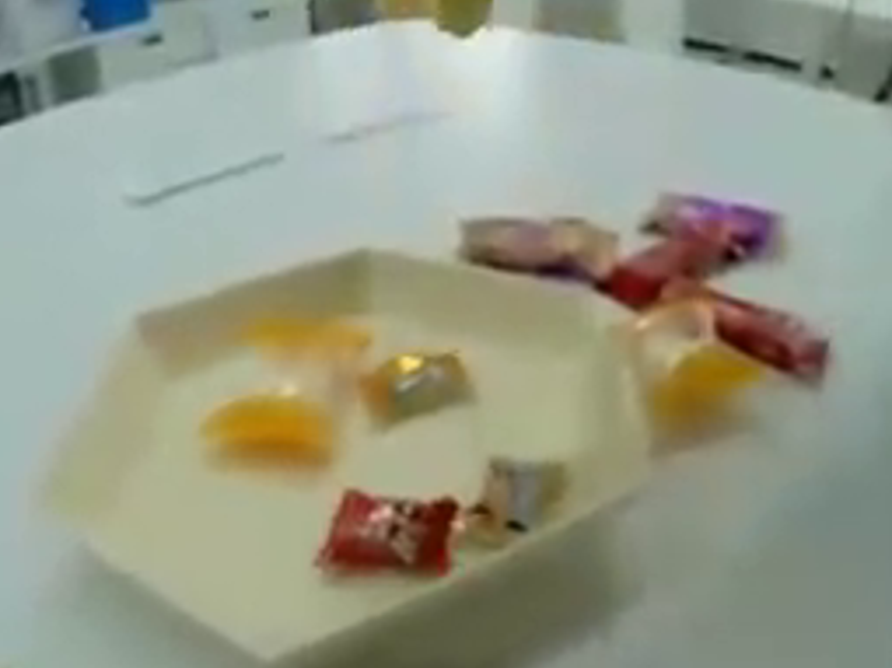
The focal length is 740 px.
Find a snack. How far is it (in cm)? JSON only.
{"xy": [379, 536], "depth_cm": 21.7}
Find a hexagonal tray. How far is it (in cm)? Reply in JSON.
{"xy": [222, 536], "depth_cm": 23.2}
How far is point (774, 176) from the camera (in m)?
0.520
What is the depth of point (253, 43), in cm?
239.7
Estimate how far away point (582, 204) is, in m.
0.473
